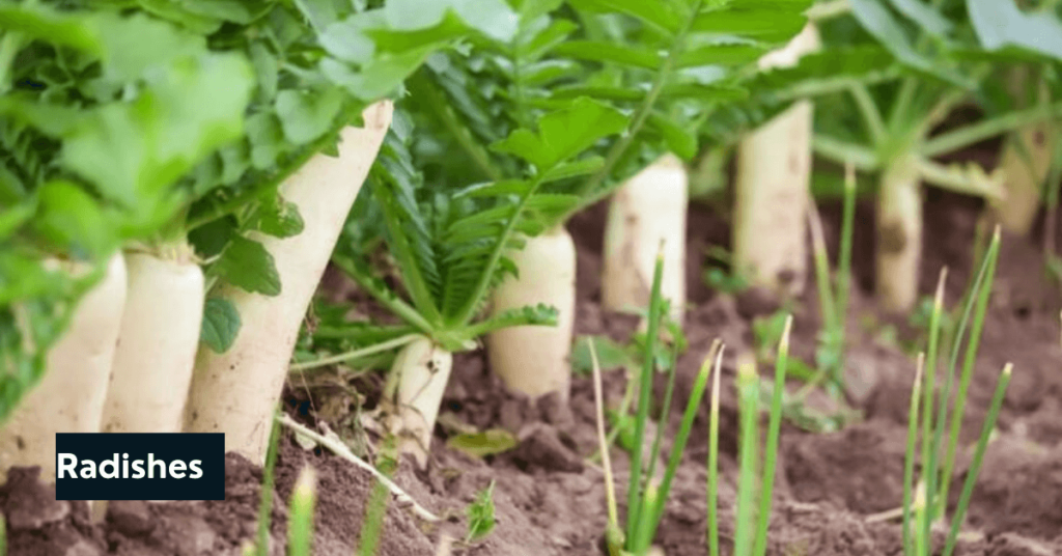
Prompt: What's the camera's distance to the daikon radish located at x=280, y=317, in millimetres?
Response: 1535 millimetres

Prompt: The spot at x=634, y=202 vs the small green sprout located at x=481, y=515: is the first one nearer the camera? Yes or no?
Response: no

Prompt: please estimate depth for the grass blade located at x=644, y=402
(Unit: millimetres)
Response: 1604 millimetres

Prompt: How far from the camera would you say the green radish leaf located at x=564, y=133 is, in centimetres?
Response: 156.1 centimetres

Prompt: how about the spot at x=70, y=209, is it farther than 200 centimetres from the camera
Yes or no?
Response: no

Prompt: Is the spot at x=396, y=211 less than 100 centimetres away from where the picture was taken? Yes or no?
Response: no

